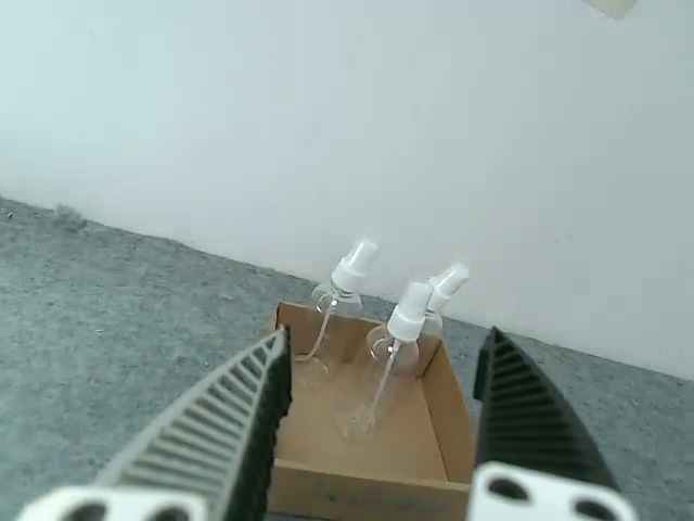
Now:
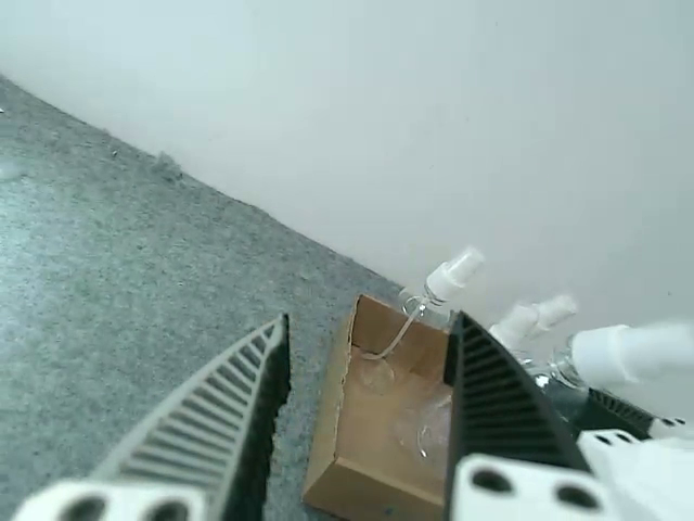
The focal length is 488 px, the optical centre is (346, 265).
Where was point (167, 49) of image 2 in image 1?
[45, 102]
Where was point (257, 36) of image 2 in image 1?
[131, 73]
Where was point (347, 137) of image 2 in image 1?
[243, 154]
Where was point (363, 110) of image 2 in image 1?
[252, 125]
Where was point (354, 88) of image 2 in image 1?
[237, 107]
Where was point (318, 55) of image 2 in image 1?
[195, 82]
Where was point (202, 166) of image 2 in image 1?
[107, 209]
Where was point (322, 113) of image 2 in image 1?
[213, 136]
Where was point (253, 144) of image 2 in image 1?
[153, 178]
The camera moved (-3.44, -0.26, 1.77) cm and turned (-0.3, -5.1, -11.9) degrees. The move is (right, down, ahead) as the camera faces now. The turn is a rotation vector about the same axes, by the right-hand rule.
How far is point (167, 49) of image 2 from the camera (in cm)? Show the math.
In image 1: (45, 102)
Lens distortion: small
Without the rotation = (45, 102) rotated by (0.3, 5.1, 11.9) degrees = (139, 55)
Parallax in x = 139 - 167 = -28 px
Pixels from centre = 139 - 346 = -207 px
Depth = (focal length * move right - pixels from centre * move ahead) / parallax = (488 * (-3.44) - (-207) * 1.77) / (-28) = (-1678.72 - (-366.39)) / (-28) = -1312.33 / (-28) = 46.9 cm
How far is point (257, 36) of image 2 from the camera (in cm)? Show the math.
In image 1: (131, 73)
Lens distortion: small
Without the rotation = (131, 73) rotated by (0.3, 5.1, 11.9) degrees = (223, 41)
Parallax in x = 223 - 257 = -34 px
Pixels from centre = 223 - 346 = -123 px
Depth = (focal length * move right - pixels from centre * move ahead) / parallax = (488 * (-3.44) - (-123) * 1.77) / (-34) = (-1678.72 - (-217.71)) / (-34) = -1461.01 / (-34) = 43.0 cm
